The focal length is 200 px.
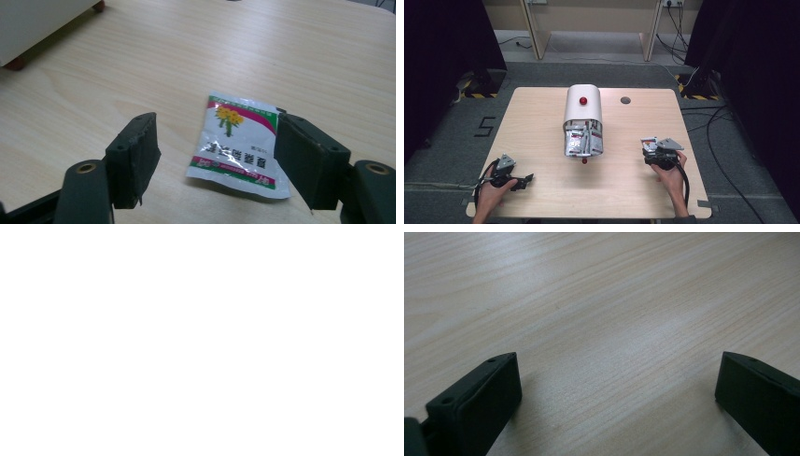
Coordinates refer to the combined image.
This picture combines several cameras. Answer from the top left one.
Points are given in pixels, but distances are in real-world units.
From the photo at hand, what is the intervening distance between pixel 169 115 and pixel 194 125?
0.89 inches

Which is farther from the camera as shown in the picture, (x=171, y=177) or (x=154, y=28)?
(x=154, y=28)

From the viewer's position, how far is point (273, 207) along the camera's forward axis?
0.425 ft

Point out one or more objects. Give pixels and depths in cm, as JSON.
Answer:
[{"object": "small white sachet", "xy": [238, 144], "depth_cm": 14.4}]

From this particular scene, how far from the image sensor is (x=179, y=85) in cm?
18.8

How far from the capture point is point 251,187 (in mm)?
130

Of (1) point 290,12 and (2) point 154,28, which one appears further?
(1) point 290,12

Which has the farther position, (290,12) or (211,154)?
(290,12)

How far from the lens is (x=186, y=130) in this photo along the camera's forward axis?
159 mm

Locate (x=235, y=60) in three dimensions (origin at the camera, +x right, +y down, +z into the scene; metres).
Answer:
(0.040, -0.055, 0.215)

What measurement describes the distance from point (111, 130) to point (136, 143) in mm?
93

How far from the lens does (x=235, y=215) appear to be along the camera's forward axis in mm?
125

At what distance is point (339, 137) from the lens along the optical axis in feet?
0.55

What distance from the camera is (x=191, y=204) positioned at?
0.418 feet

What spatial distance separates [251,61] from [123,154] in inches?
7.22

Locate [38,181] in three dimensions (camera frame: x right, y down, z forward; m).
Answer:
(-0.102, 0.045, 0.129)

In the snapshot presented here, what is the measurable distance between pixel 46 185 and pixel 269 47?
0.788ft

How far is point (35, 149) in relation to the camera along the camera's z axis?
142mm
